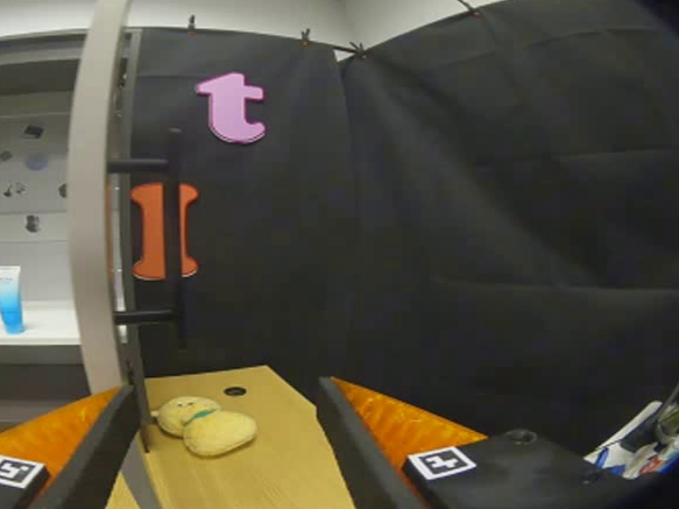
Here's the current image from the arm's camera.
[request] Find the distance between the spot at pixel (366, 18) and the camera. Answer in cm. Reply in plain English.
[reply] The distance between the lens and the spot at pixel (366, 18) is 184 centimetres.
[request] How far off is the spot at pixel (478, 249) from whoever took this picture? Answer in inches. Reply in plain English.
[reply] The camera is separated from the spot at pixel (478, 249) by 34 inches.
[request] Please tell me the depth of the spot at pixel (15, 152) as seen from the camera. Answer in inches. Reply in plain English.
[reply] The range from the camera to the spot at pixel (15, 152) is 20 inches.
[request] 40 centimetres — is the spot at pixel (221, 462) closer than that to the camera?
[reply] no
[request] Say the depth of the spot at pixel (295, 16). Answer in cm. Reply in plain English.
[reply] The spot at pixel (295, 16) appears at a camera distance of 179 centimetres.
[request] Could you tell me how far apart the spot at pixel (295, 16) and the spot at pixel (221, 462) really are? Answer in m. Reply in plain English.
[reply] Straight-line distance, the spot at pixel (295, 16) to the spot at pixel (221, 462): 2.22 metres.
